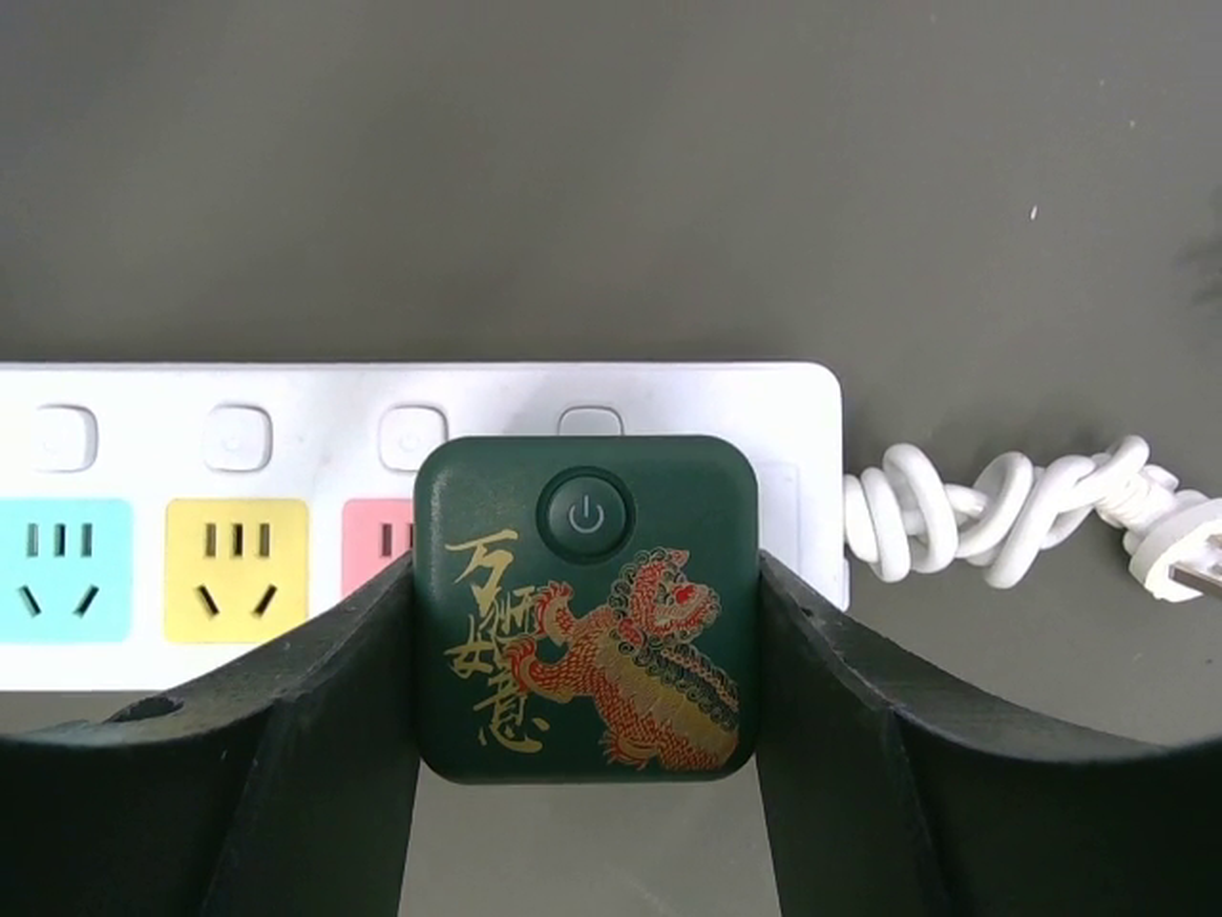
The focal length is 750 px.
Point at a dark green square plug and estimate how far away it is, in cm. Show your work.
Position in the image: (589, 604)
Endpoints: (587, 438), (587, 780)
Apparent size = 780 - 438 = 342 px
True size ≈ 5.4 cm
Depth = focal length * true size / apparent size = 750 * 5.4 / 342 = 11.8 cm
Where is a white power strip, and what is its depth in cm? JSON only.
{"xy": [766, 404], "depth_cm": 17.3}
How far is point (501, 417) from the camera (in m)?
0.173
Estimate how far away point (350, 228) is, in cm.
20.1
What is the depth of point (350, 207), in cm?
20.1
